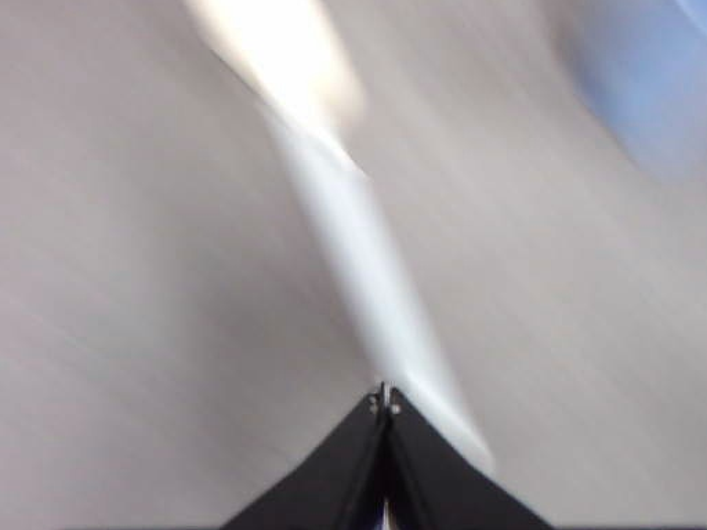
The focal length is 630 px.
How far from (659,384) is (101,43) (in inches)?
14.40

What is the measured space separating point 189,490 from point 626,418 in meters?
0.21

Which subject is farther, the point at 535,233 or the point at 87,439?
the point at 535,233

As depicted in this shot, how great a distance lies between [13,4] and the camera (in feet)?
1.26

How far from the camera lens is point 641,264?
345 millimetres

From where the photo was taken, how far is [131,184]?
34.7cm

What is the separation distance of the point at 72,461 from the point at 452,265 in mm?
206

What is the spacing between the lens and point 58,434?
29.1cm

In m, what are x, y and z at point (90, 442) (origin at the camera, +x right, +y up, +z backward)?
(-0.119, -0.081, -0.290)

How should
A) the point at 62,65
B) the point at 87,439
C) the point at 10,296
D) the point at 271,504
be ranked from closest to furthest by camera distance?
1. the point at 271,504
2. the point at 87,439
3. the point at 10,296
4. the point at 62,65

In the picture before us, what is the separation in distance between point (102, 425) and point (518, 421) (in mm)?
197

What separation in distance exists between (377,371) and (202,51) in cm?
22.0

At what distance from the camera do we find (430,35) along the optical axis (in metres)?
0.40

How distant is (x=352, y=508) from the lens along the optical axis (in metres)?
0.09

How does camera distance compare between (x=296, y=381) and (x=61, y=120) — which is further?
(x=61, y=120)

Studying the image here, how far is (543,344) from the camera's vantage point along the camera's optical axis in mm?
322

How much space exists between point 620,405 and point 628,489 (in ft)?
0.13

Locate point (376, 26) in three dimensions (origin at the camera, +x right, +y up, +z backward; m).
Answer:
(0.015, 0.150, -0.401)

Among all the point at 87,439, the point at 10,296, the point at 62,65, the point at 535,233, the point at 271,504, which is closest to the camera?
the point at 271,504

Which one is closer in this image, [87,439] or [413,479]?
[413,479]

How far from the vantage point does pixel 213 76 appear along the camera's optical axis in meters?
0.38

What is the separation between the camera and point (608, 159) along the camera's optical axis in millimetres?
372

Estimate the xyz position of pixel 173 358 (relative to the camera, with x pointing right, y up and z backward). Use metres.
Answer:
(-0.087, -0.045, -0.308)
